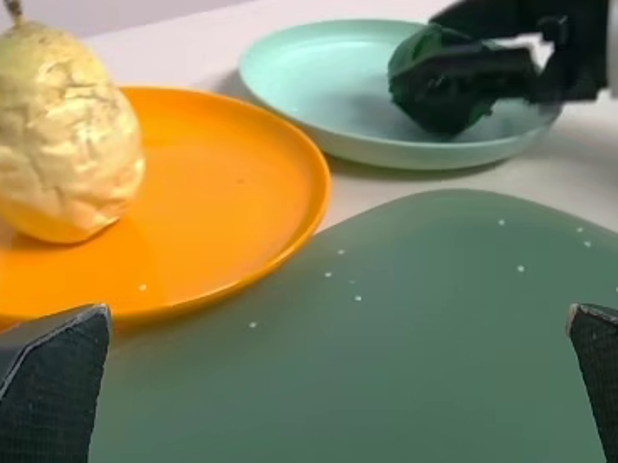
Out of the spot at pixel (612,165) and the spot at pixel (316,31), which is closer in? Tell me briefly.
The spot at pixel (612,165) is in front.
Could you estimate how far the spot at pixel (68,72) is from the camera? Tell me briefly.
Its depth is about 246 mm.
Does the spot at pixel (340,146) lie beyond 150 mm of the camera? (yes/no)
Yes.
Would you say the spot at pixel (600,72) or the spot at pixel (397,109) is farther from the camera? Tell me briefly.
The spot at pixel (397,109) is farther.
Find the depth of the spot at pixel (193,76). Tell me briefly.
About 446 mm from the camera.
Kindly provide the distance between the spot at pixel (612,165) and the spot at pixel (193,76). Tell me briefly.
Somewhere around 262 mm.
